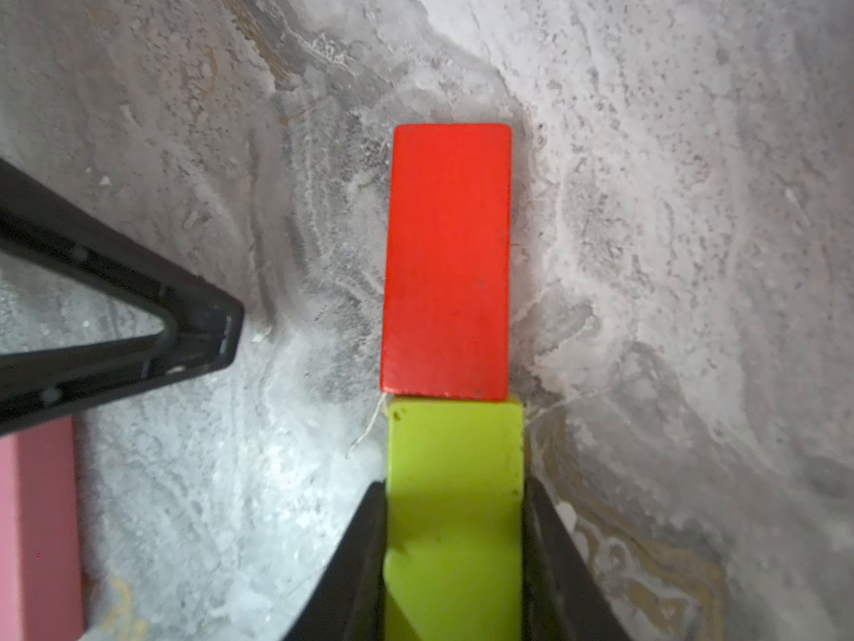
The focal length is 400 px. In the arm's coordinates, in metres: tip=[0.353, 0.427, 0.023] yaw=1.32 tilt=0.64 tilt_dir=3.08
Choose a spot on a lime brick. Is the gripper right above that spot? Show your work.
Lime brick: at (452, 451)
Where the gripper would land: (460, 506)
Gap right in the image ~ 0.000 m
Gap up in the image ~ 0.015 m
Image right, in the arm's axes = (cos(yaw), sin(yaw)) = (cos(1.32), sin(1.32)) = (0.248, 0.969)
Image up, in the arm's axes = (-sin(yaw), cos(yaw)) = (-0.969, 0.248)
Move = gap right * image right + gap up * image up = 0.000 * (0.248, 0.969) + 0.015 * (-0.969, 0.248) = (-0.015, 0.004) m
Goal = tip + move = (0.353, 0.427) + (-0.015, 0.004) = (0.338, 0.431) m
Length of the move = sqrt((-0.015)**2 + 0.004**2) = 0.016 m
Lined up (within 0.02 m)? 0.016 < 0.02, so yes
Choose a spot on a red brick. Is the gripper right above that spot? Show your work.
Red brick: at (448, 257)
Where the gripper would land: (460, 506)
Gap right in the image ~ -0.001 m
Gap up in the image ~ 0.053 m
Image right, in the arm's axes = (cos(yaw), sin(yaw)) = (cos(1.32), sin(1.32)) = (0.248, 0.969)
Image up, in the arm's axes = (-sin(yaw), cos(yaw)) = (-0.969, 0.248)
Move = gap right * image right + gap up * image up = -0.001 * (0.248, 0.969) + 0.053 * (-0.969, 0.248) = (-0.052, 0.012) m
Goal = tip + move = (0.353, 0.427) + (-0.052, 0.012) = (0.301, 0.439) m
Length of the move = sqrt((-0.052)**2 + 0.012**2) = 0.053 m
Lined up (within 0.02 m)? 0.053 >= 0.02, so no
